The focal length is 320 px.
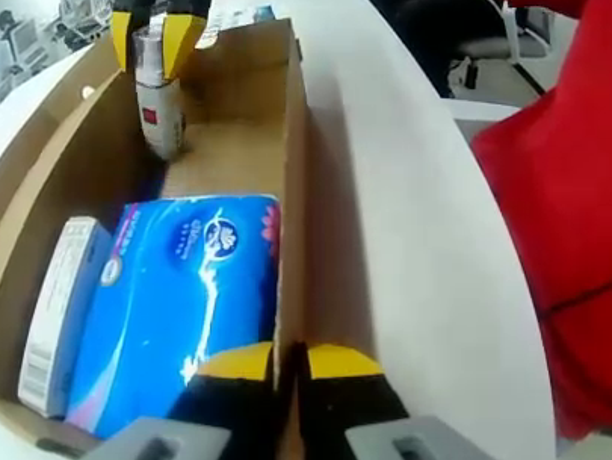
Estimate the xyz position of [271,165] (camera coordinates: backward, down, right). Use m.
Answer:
(-0.246, -0.050, -0.027)

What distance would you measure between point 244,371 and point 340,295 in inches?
4.24

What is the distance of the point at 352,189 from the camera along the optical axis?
231mm

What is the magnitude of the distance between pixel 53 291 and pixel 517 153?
1.196ft

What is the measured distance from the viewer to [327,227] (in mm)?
217

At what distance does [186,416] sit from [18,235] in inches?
6.03

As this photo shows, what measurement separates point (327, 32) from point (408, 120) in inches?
8.81

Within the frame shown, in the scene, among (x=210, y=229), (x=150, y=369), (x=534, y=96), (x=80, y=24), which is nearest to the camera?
(x=150, y=369)

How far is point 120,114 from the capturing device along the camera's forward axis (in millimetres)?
219

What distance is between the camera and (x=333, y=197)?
230 millimetres

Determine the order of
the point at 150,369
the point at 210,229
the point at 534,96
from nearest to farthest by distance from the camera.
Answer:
the point at 150,369 → the point at 210,229 → the point at 534,96

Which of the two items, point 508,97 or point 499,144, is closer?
point 499,144

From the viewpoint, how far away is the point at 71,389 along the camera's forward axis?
4.56 inches

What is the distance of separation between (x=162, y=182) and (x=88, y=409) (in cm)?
19.6

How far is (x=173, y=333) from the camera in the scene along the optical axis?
4.89 inches

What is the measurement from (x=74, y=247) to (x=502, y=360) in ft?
0.843

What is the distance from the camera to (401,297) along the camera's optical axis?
18.3cm

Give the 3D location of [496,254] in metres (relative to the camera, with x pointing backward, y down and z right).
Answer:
(-0.187, 0.019, 0.128)

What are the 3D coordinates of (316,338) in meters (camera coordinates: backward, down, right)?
(-0.177, 0.062, 0.007)

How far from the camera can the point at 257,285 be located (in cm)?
13.9

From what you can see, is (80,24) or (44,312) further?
(80,24)

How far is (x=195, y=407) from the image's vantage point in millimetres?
69

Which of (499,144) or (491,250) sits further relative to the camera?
(499,144)
